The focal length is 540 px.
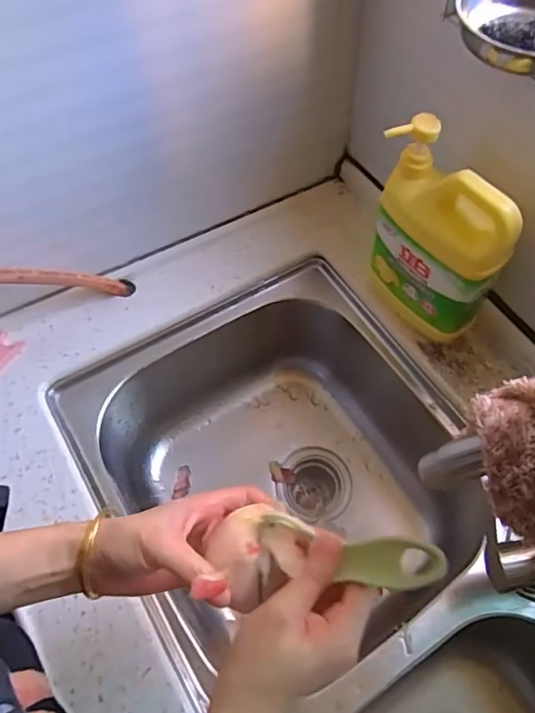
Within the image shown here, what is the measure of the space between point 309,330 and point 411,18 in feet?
1.341

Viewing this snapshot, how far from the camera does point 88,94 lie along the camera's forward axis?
51.3 cm

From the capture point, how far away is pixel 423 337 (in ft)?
2.139

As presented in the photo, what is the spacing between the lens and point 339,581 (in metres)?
0.331

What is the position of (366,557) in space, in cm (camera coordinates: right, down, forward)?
(6.1, 12.3, 32.9)

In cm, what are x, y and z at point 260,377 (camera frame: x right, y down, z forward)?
(-0.9, 3.0, 82.1)

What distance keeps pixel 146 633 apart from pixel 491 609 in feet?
1.097

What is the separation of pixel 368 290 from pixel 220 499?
384 millimetres

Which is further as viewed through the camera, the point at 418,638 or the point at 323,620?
the point at 418,638

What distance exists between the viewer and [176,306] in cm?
68.5

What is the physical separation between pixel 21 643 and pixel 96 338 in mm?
393

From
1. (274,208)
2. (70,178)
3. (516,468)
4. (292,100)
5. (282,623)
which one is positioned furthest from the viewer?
(274,208)

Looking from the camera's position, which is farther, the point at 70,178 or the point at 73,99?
the point at 70,178

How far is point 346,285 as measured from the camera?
0.706 metres

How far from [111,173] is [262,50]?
21.0 centimetres

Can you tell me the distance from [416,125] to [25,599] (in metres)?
0.485

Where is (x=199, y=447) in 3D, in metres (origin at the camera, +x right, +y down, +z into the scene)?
(-0.097, 0.132, 0.801)

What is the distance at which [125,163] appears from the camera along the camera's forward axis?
59.5 cm

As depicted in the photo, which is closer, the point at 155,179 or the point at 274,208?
the point at 155,179

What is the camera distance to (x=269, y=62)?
583mm

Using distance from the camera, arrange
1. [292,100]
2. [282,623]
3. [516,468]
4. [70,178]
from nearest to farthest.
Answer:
[516,468] → [282,623] → [70,178] → [292,100]

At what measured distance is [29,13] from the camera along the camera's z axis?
437 millimetres

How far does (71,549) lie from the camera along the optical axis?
14.75 inches
